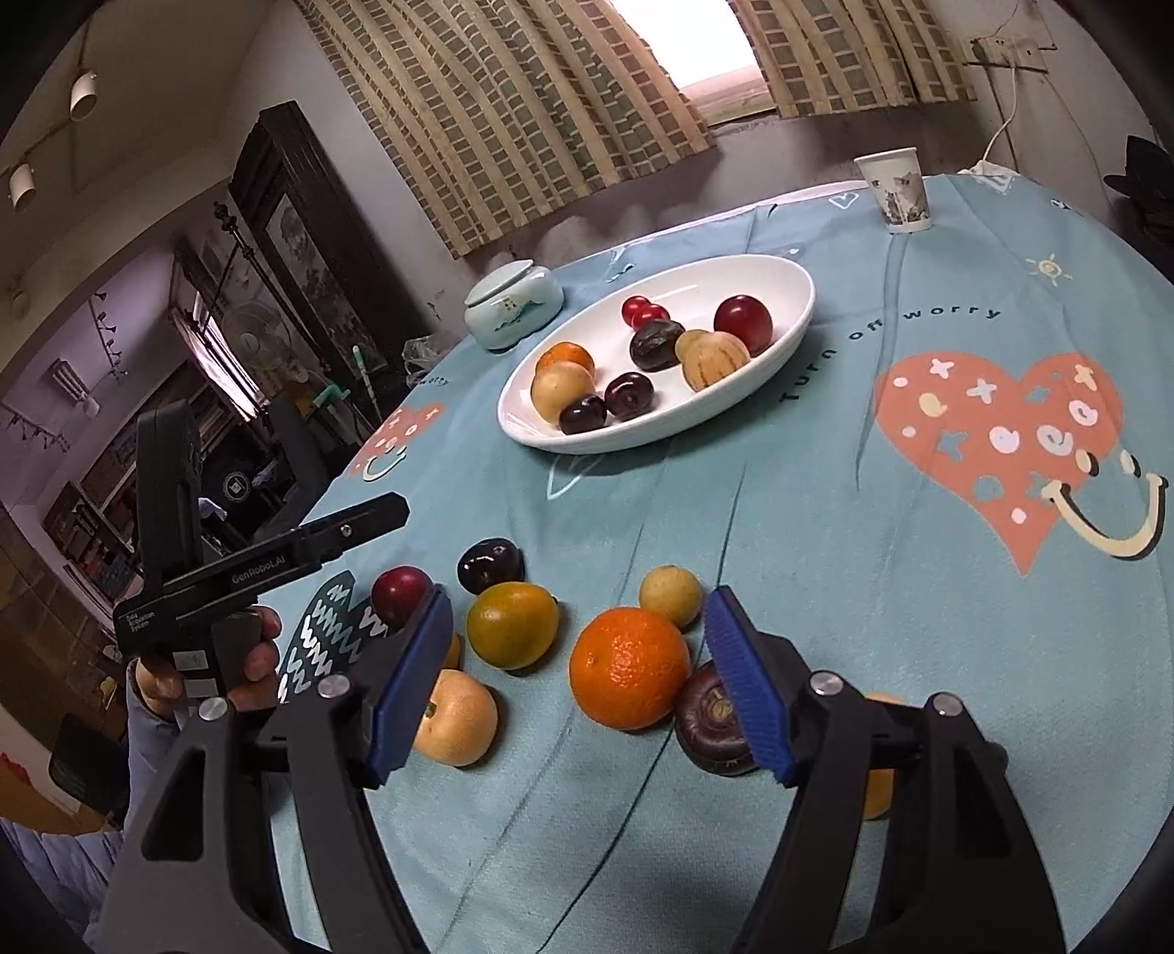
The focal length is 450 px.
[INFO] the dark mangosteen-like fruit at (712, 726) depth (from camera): 12.0 centimetres
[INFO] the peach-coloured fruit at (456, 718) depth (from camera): 15.7 centimetres
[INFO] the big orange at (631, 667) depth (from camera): 13.6 centimetres
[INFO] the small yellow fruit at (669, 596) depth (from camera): 16.2 centimetres
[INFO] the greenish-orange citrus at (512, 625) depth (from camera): 17.9 centimetres
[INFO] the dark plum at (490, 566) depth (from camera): 22.9 centimetres
